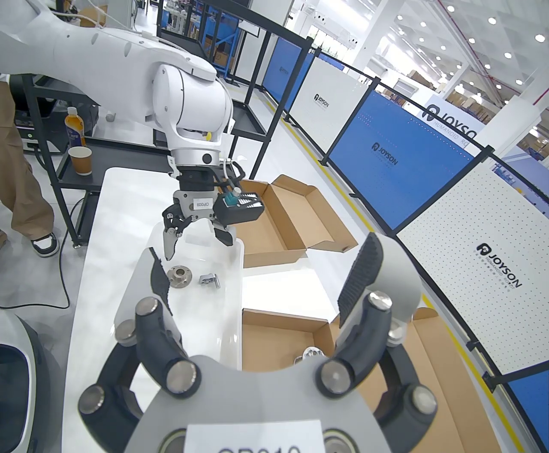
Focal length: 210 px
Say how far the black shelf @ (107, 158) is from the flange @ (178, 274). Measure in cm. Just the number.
72.3

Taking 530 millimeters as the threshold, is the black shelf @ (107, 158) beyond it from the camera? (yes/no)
yes

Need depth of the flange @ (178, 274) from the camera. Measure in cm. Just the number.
45.0

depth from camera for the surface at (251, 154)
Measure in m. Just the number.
1.972

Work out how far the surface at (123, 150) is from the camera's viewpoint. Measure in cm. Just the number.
88.9

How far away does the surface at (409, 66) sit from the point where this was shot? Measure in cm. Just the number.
400.0

